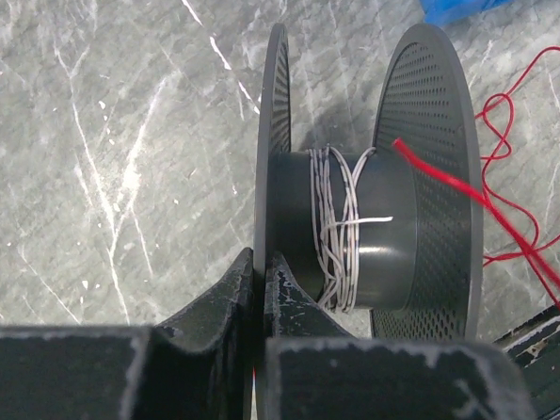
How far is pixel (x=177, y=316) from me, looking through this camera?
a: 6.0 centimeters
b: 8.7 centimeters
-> b
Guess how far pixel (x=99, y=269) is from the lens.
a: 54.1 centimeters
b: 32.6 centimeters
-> b
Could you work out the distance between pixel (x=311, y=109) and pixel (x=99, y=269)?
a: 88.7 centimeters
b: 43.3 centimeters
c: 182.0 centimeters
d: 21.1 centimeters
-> d
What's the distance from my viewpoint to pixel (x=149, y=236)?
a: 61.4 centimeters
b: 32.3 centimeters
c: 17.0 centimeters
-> b
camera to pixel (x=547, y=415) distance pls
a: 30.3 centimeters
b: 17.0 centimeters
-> a
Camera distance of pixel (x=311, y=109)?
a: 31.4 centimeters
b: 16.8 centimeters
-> a
